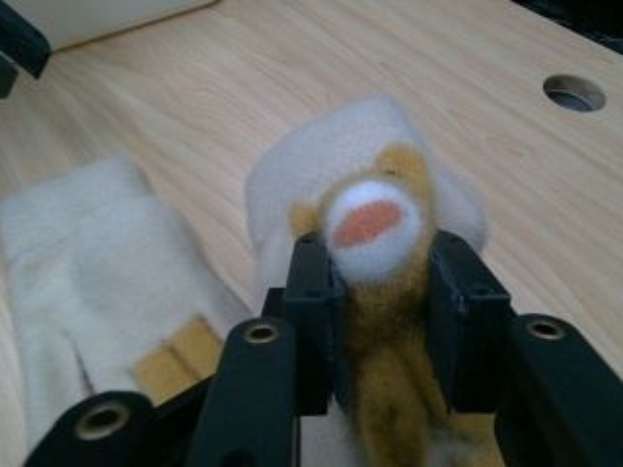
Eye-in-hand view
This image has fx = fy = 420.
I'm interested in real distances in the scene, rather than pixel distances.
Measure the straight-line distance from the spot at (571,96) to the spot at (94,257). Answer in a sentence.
It's about 14 inches.
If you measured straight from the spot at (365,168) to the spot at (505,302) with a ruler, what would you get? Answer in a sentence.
I'd say 2 inches.
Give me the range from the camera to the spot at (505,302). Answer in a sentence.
The camera is 3 inches from the spot at (505,302).
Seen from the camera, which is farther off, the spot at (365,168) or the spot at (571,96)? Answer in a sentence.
The spot at (571,96) is the farther one.
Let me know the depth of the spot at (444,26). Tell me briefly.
Depth: 15 inches.
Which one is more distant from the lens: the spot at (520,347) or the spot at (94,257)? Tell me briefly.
Probably the spot at (94,257).
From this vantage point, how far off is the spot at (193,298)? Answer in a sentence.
It's roughly 8 inches from the lens.
